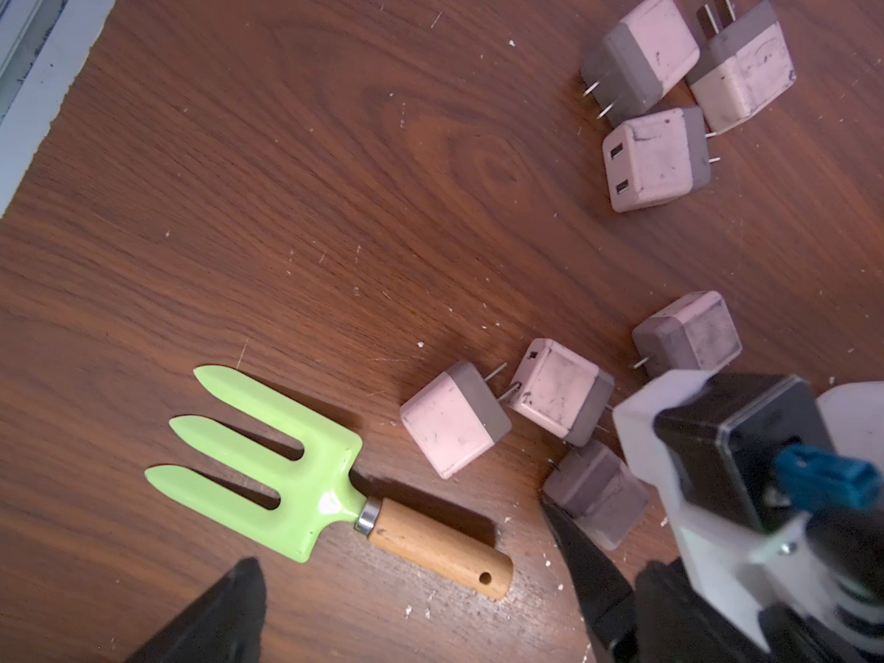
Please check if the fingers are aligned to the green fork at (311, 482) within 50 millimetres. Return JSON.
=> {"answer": false}
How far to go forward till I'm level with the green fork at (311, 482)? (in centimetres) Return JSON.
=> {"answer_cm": 8.1}
